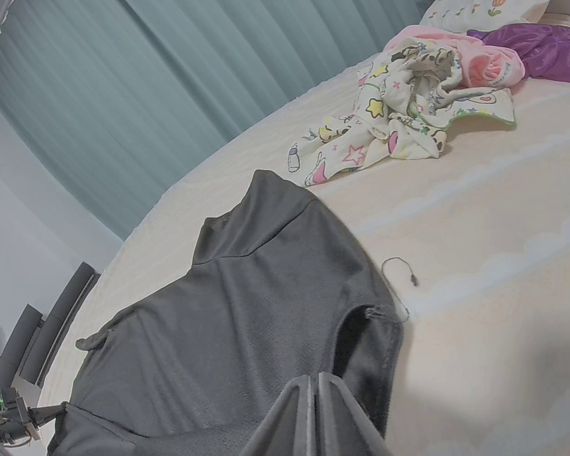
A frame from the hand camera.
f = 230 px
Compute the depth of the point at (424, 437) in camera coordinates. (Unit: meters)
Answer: About 0.063 meters from the camera.
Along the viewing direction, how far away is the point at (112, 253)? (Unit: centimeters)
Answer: 221.5 centimeters.
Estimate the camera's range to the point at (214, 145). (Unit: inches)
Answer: It's about 64.6 inches away.
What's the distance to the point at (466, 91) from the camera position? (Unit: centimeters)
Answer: The point at (466, 91) sits about 18.7 centimeters away.
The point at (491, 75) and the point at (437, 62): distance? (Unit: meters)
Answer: Estimated: 0.065 meters.
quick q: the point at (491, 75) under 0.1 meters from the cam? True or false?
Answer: false
